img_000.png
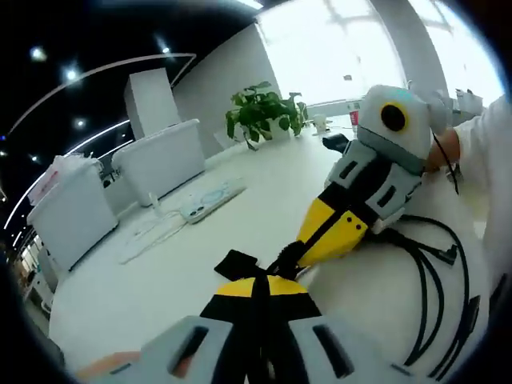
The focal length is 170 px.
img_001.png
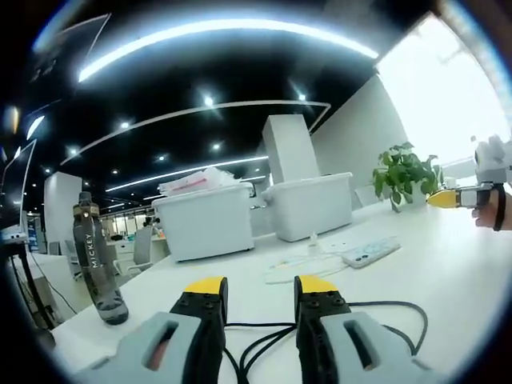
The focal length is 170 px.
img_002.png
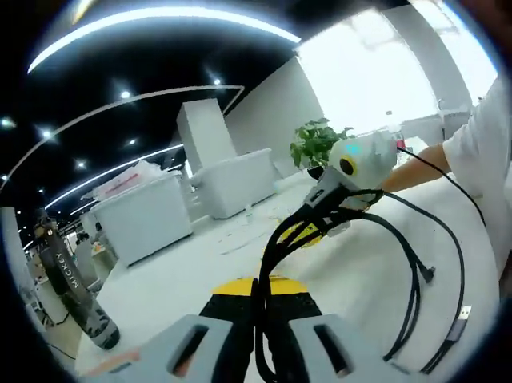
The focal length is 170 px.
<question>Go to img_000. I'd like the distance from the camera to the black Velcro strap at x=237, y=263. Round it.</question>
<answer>17 cm</answer>
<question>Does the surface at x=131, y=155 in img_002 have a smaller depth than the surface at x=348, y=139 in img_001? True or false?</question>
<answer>false</answer>
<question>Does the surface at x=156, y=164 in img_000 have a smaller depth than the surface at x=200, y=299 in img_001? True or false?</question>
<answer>false</answer>
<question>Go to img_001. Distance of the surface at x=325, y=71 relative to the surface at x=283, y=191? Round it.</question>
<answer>268 cm</answer>
